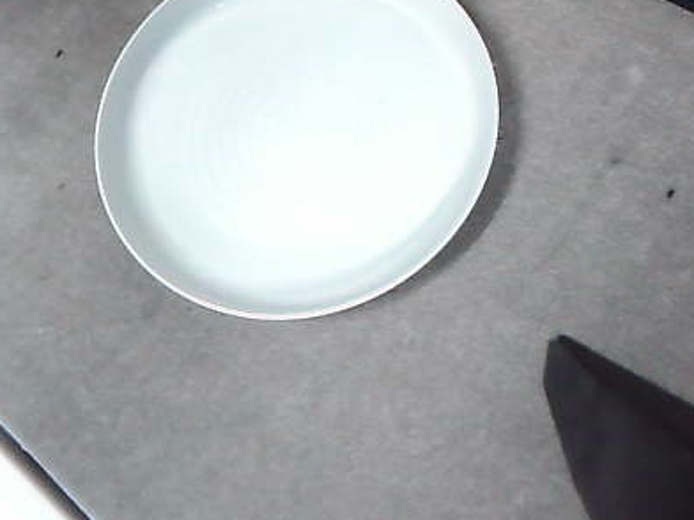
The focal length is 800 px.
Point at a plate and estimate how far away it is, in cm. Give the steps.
Location: (298, 121)
Opposite edges: (96, 130), (496, 130)
Apparent span = 496 - 96 = 400 px
True span ≈ 18.4 cm
Depth = focal length × true span / apparent span = 800 × 18.4 / 400 = 36.8 cm
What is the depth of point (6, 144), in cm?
41.6
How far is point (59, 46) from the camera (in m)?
0.430
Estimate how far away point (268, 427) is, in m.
0.333
